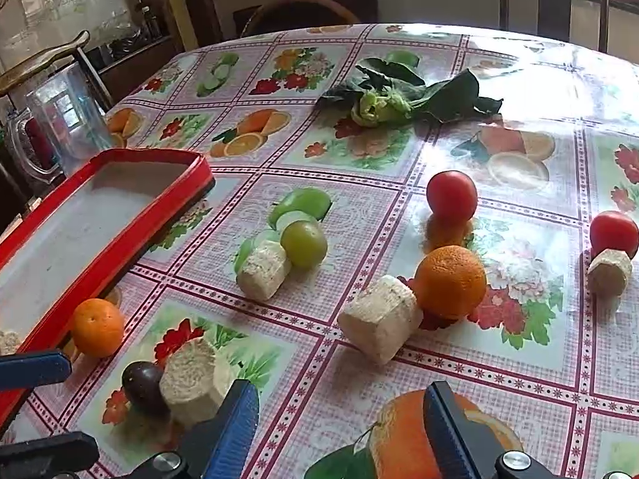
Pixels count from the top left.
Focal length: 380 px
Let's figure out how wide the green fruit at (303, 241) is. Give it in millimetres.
Approx. 23 millimetres
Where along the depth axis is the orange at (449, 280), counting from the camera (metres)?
Approx. 0.161 metres
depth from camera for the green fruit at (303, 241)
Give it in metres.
Approx. 0.202 metres
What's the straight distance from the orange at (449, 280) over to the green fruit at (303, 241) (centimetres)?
Approx. 8.2 centimetres
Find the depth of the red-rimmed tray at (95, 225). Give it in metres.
Approx. 0.299 metres
